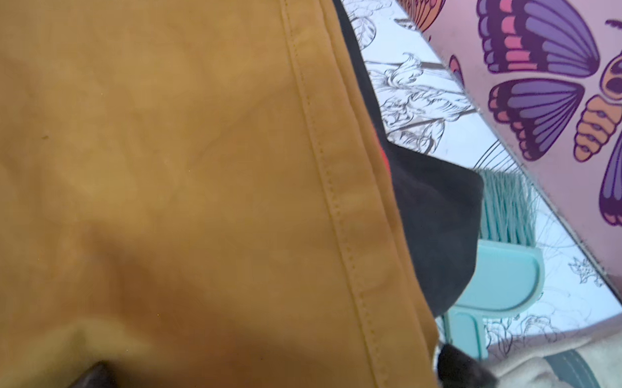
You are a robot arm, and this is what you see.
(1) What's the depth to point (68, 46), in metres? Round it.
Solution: Its depth is about 0.11 m.
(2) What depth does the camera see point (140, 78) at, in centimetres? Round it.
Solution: Roughly 11 cm from the viewpoint.
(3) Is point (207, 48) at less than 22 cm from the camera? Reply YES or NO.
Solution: YES
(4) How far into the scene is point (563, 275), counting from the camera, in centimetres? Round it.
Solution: 26 cm from the camera.
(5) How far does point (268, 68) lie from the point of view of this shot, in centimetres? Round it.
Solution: Estimated at 11 cm.
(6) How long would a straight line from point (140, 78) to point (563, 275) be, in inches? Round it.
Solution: About 12 in, straight-line.
